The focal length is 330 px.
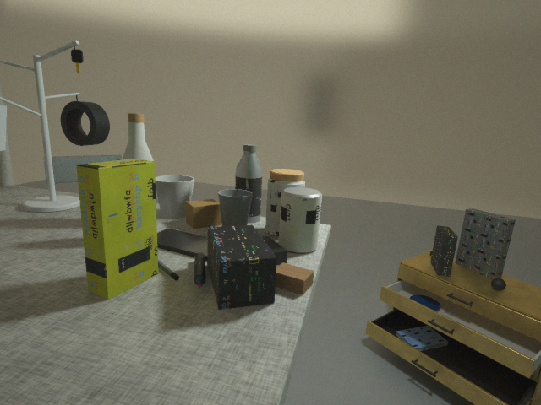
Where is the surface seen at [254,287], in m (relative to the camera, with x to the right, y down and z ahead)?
(-0.021, 0.108, 0.423)

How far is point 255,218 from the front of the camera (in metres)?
0.767

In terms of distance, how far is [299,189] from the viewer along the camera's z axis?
62.1 cm

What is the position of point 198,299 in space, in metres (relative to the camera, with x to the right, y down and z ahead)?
(-0.095, 0.128, 0.440)

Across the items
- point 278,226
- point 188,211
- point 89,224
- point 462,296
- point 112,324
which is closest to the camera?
point 112,324

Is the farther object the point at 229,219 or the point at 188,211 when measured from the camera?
the point at 188,211

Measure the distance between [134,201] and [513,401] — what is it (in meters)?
1.645

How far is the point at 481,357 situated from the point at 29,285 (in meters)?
1.830

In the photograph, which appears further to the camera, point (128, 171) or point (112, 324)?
point (128, 171)

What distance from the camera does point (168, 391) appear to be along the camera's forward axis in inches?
11.52

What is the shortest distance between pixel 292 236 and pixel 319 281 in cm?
192.2

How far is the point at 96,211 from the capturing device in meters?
0.401

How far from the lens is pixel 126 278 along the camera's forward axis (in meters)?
0.447

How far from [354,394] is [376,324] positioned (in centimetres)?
39.4

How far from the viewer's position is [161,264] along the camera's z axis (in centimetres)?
51.7

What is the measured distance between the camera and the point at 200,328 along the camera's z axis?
1.246 ft

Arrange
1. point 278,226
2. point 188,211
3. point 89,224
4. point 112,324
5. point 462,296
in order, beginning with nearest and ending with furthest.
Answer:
point 112,324 < point 89,224 < point 278,226 < point 188,211 < point 462,296

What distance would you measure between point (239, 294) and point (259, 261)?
0.048 metres

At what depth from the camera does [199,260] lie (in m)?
0.519

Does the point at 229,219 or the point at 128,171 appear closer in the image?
the point at 128,171

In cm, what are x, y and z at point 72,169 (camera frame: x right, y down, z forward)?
(-119.3, -20.1, 200.6)

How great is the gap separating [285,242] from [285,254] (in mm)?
52

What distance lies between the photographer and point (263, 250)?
44.4 cm
